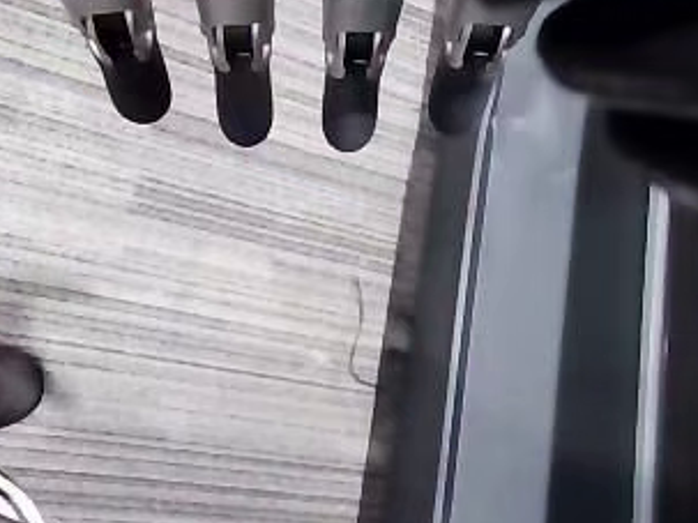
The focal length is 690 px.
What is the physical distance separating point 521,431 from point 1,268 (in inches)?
17.00

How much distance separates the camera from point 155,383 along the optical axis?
0.576 m

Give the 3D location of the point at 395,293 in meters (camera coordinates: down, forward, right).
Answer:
(0.032, 0.681, 0.045)

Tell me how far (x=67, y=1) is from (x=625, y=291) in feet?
1.907

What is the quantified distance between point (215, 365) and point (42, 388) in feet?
0.458

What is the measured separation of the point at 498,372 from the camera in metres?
0.563

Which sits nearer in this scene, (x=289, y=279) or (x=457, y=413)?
(x=457, y=413)

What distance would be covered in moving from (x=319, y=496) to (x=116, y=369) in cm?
21.6

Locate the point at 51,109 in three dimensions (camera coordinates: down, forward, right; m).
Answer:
(-0.122, 0.562, -0.238)

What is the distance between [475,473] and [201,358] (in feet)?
0.807

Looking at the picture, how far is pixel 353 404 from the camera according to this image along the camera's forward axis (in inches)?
25.66

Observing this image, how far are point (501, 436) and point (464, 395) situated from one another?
4.8 cm

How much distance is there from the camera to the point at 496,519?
0.550 meters

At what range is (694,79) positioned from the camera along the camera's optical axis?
0.222 feet

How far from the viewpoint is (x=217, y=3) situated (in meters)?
0.136

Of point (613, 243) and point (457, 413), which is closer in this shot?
point (457, 413)

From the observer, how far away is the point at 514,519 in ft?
1.828

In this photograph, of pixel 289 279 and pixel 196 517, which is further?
pixel 289 279

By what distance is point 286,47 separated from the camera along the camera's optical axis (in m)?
0.657

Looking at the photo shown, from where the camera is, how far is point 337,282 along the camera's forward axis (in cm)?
65.7

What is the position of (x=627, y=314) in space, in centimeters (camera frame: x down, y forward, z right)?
(4.7, 62.1, 24.4)
